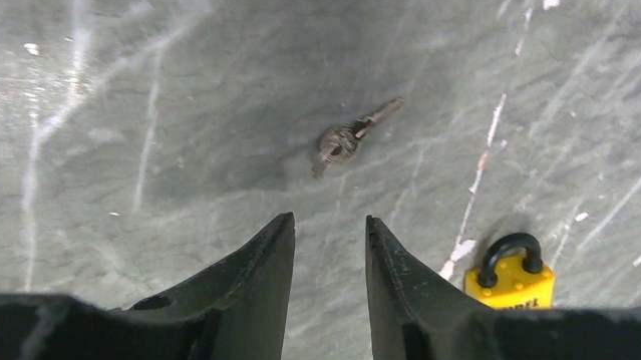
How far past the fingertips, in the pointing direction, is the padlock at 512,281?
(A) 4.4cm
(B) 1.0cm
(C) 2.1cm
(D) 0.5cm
C
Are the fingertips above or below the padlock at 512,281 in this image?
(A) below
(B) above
B
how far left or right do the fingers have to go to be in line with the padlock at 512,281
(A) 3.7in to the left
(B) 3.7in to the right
B
